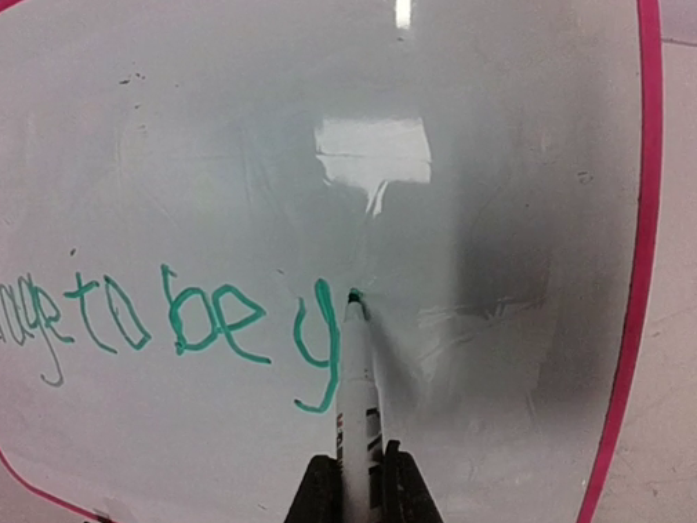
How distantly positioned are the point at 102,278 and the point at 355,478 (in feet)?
0.412

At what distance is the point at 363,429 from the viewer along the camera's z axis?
95mm

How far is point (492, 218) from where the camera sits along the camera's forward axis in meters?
0.120

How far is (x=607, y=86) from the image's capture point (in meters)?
0.100

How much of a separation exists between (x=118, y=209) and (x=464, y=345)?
12.0 centimetres

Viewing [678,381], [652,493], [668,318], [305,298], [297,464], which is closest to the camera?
[305,298]

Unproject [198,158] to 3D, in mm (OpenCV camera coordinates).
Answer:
(-45, -30, 134)

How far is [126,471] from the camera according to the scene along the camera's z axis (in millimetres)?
205

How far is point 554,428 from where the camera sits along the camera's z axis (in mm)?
139

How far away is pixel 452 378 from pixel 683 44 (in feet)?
1.558

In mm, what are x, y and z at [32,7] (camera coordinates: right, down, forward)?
(-114, -89, 127)

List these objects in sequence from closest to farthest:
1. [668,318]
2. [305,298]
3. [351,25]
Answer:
[351,25], [305,298], [668,318]

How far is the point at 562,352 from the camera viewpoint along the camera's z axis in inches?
5.08

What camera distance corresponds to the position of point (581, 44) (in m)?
0.098

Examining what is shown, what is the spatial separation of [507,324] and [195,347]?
10.4 centimetres

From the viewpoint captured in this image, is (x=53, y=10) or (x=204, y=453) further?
(x=204, y=453)

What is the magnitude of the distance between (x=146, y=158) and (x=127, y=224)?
0.083 ft

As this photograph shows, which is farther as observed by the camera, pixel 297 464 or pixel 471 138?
pixel 297 464

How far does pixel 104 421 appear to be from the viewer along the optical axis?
19.4 centimetres

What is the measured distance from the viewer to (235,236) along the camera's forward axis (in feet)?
0.461

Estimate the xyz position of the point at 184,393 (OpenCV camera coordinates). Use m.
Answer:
(-0.063, 0.051, 0.171)
